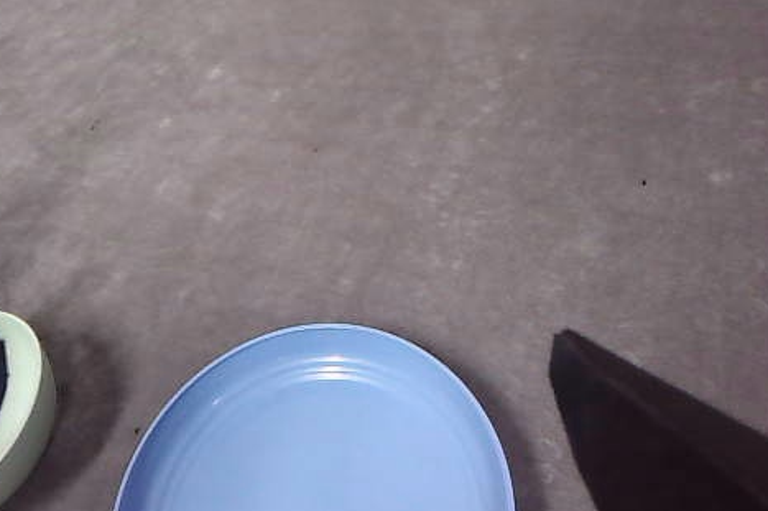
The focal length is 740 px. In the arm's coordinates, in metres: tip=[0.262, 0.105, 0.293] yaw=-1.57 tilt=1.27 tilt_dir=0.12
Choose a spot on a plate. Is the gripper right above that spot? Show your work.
Plate: pixel (314, 460)
Where the gripper would land: below the picture
Offset right in the picture ~ -0.073 m
Offset up in the picture ~ 0.130 m
Picture right, in the arm's axes = (cos(yaw), sin(yaw)) = (cos(-1.57), sin(-1.57)) = (0.001, -1.000)
Picture up, in the arm's axes = (-sin(yaw), cos(yaw)) = (1.000, 0.001)
Move = offset right * picture right + offset up * picture up = -0.073 * (0.001, -1.000) + 0.130 * (1.000, 0.001) = (0.130, 0.073) m
Goal = tip + move = (0.262, 0.105) + (0.130, 0.073) = (0.392, 0.178) m
Distance to move = sqrt(0.130**2 + 0.073**2) = 0.149 m
Lined up (within 0.02 m)? 0.149 >= 0.02, so no
